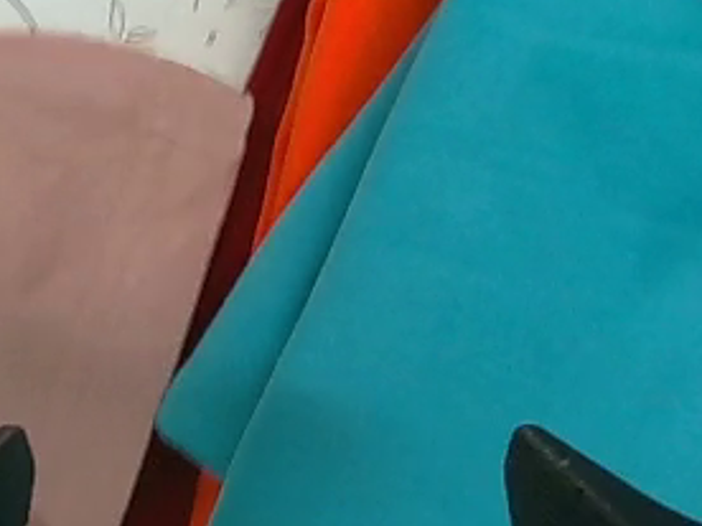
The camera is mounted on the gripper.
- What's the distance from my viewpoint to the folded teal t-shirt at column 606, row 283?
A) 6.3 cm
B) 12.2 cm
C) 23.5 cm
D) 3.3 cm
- C
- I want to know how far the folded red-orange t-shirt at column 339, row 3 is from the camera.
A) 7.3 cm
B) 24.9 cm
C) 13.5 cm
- B
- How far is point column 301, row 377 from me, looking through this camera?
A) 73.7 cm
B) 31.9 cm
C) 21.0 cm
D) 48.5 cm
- C
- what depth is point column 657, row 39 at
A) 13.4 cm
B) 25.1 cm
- B
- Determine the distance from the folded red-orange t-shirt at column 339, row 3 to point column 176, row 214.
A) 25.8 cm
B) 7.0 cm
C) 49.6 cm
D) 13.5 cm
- B
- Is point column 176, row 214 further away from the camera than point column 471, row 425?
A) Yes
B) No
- A
